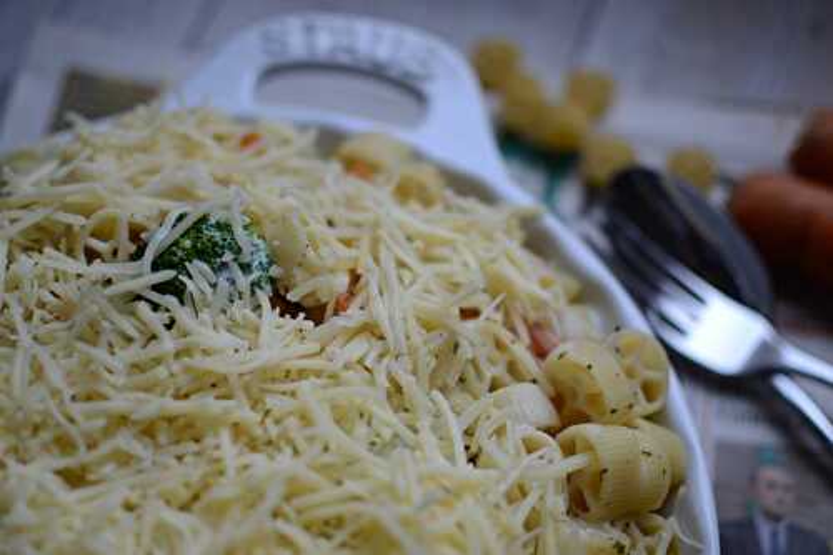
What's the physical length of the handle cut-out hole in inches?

2.2 in

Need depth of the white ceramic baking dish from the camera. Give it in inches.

16.8 in

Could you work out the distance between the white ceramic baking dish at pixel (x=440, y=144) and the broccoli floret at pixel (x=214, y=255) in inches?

4.8 in

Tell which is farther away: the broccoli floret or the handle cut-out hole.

the handle cut-out hole

